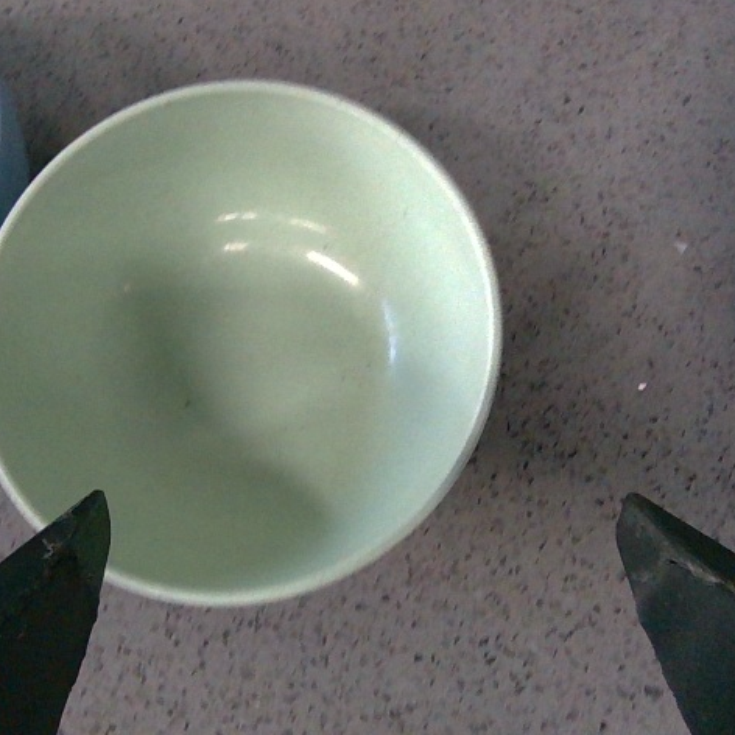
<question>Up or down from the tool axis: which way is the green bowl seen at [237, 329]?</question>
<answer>Down.</answer>
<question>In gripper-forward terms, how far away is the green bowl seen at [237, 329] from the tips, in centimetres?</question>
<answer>Around 11.3 cm.</answer>
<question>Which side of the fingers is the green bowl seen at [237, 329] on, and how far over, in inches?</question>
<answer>Left: 1.1 in.</answer>
